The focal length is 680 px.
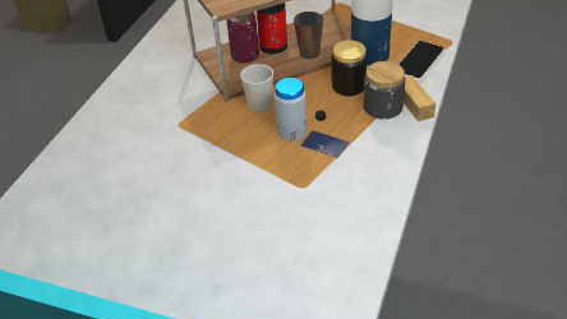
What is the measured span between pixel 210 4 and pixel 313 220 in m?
0.506

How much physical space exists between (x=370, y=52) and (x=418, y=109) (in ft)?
0.581

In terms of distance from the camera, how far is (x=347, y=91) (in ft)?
4.888

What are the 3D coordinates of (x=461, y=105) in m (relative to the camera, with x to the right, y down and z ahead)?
(0.757, -0.231, 2.881)

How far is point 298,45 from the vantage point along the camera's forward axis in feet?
5.224

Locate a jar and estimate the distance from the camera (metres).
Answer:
(349,68), 1.448 metres

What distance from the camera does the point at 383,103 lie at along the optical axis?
1407 mm

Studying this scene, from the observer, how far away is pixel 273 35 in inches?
62.42

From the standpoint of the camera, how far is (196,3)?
6.034 ft

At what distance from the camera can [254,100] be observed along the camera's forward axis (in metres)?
1.451

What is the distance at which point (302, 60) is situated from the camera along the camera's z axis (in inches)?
62.79

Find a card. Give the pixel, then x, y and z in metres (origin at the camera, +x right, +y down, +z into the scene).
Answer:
(325, 143), at (0.085, -0.033, 1.395)

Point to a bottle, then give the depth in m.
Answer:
(373, 3), 1.412 m

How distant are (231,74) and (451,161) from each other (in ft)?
4.361

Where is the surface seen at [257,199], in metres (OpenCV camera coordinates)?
(-0.049, 0.076, 1.290)

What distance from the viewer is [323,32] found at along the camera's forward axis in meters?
1.678
